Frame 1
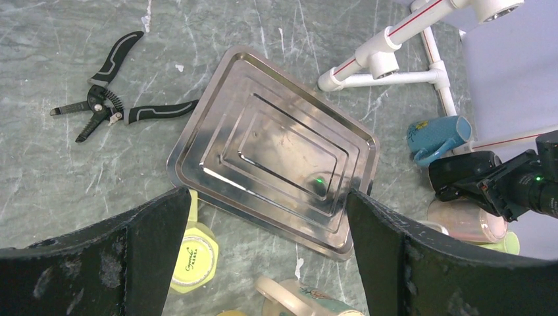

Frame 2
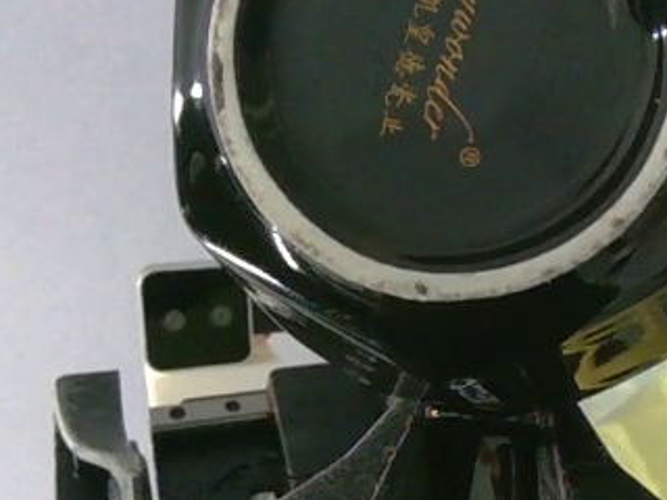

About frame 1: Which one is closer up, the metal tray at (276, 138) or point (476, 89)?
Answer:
the metal tray at (276, 138)
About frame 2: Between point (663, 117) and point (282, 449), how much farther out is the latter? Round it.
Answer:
about 26 cm
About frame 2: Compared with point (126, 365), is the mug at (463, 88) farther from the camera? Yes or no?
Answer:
no
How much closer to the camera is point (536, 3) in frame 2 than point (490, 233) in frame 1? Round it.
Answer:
43 cm
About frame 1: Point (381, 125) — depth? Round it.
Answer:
about 60 cm
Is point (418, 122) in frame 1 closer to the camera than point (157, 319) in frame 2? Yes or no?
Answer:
no
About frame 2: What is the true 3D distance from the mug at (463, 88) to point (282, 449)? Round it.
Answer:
about 27 cm
